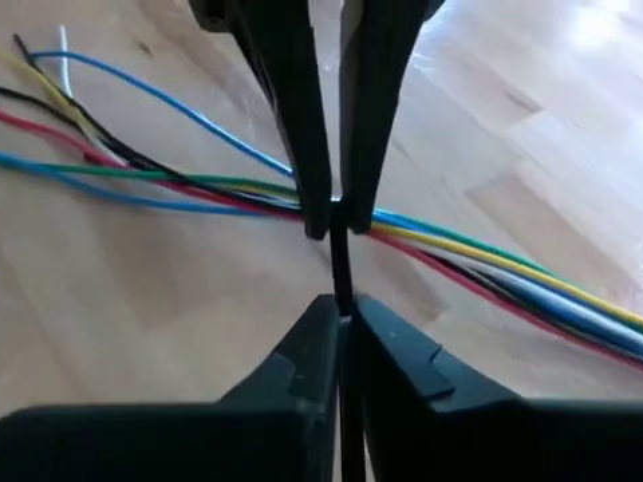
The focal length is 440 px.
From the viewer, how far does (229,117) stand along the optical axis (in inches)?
7.32

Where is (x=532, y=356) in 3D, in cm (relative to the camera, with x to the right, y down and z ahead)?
(6.8, 3.8, 14.2)

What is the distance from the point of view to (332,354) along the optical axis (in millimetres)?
73

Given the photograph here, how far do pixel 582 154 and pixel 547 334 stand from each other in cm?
10.8

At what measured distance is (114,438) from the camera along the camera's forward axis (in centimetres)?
3.4

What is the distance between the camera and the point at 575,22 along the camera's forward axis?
298 millimetres

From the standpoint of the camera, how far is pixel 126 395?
0.114 metres

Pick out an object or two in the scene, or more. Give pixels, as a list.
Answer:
- thin black zip tie strip (339, 268)

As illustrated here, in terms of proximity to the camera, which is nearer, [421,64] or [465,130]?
[465,130]

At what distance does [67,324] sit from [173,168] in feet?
0.225

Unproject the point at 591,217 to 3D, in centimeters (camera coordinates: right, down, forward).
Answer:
(11.4, -1.0, 18.6)

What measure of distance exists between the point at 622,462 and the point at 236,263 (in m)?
0.120

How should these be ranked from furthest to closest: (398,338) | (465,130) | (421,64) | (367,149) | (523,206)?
1. (421,64)
2. (465,130)
3. (523,206)
4. (367,149)
5. (398,338)

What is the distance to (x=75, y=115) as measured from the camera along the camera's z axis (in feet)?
0.565

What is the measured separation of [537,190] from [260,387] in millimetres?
170

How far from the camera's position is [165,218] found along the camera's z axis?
0.150m

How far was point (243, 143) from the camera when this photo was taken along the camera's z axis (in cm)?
17.7
